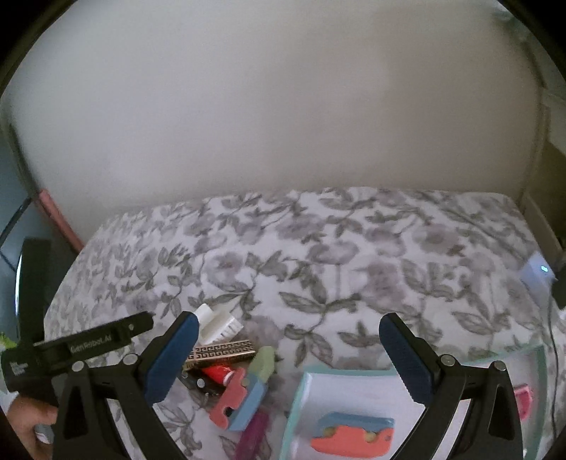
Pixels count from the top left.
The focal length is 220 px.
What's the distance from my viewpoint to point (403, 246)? 27.0 cm
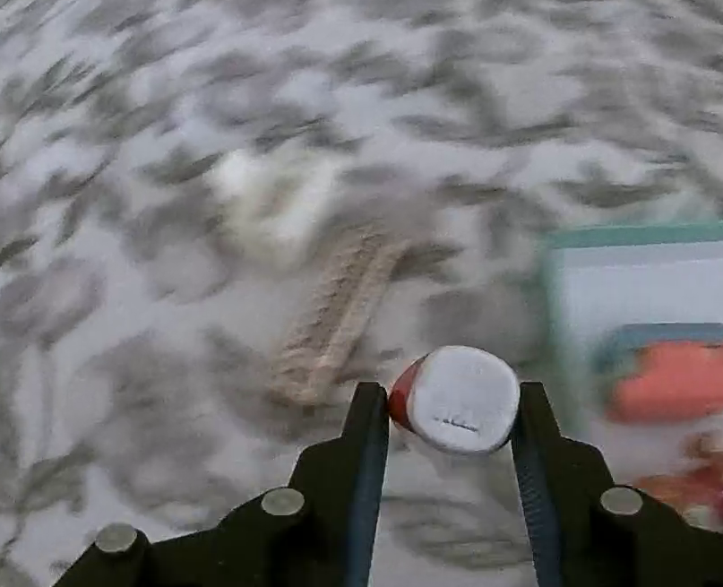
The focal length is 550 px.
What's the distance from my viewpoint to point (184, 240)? 25.3 cm
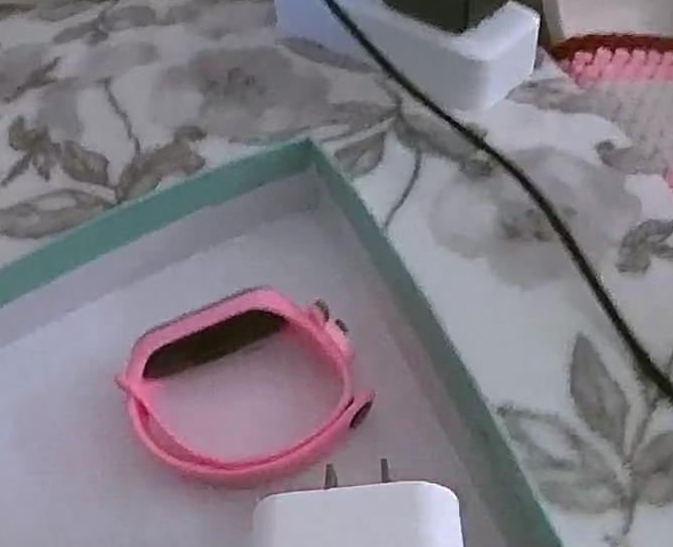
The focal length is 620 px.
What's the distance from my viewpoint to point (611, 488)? 14.8 cm
